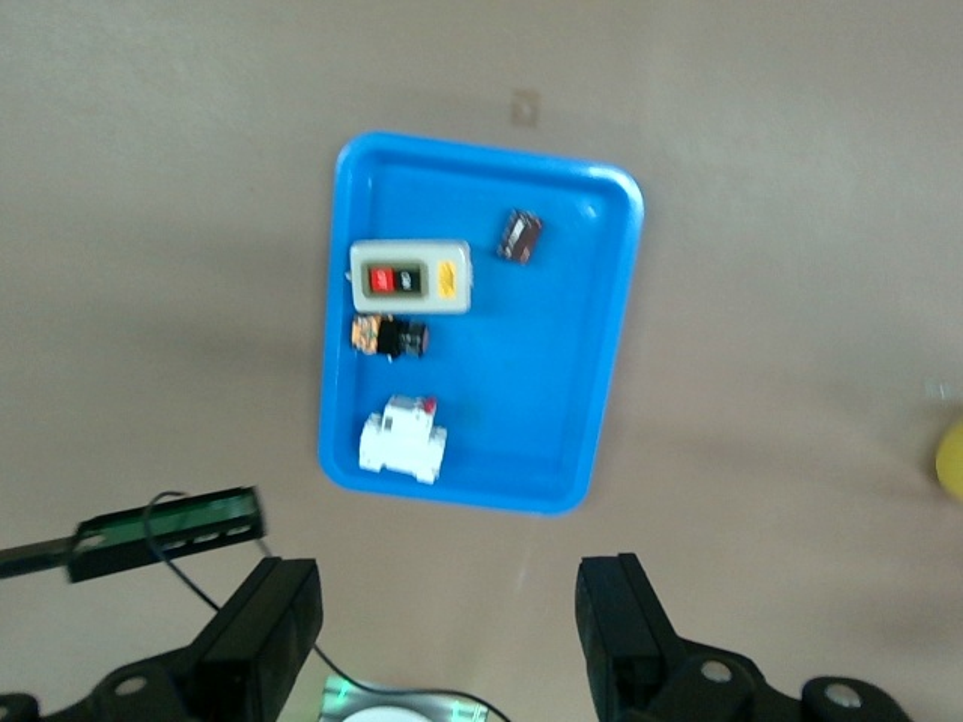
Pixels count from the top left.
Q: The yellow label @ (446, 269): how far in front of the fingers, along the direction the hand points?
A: 33.6cm
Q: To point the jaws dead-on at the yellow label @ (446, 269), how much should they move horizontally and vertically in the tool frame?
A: 2.4cm to the left, 11.5cm up
